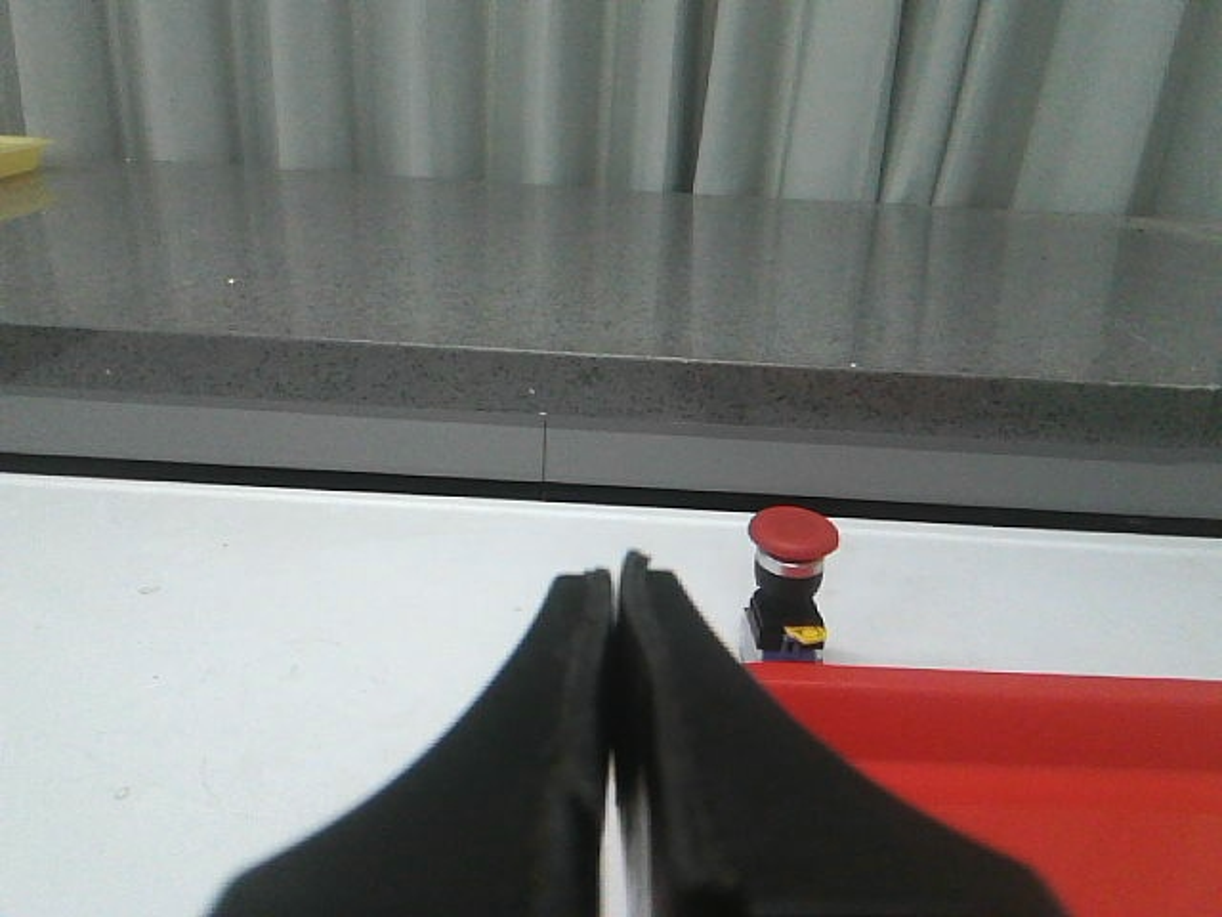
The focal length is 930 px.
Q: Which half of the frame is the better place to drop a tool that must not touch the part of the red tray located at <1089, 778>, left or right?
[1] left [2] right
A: 1
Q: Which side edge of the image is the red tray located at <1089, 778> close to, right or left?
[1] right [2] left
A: 1
